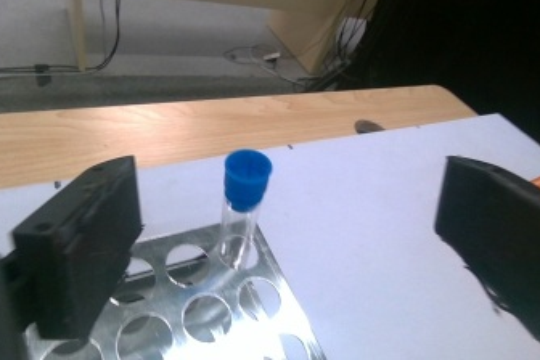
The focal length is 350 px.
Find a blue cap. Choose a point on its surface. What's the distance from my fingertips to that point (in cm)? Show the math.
Where the fingertips would meet: at (283, 173), depth ~ 11.2 cm
Blue cap: at (248, 163), depth ~ 12.3 cm
Forward = object depth - fingertip depth = 12.3 - 11.2 = 1.1 cm
Right of the fingertips ~ -1.1 cm
Down from the fingertips ~ -0.3 cm
Straight-line distance = sqrt(forward**2 + right**2 + down**2) = sqrt(1.1**2 + (-1.1)**2 + (-0.3)**2) = 1.6 cm
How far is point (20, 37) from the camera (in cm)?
146.3
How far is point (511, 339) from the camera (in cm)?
25.4
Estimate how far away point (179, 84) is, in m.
1.52
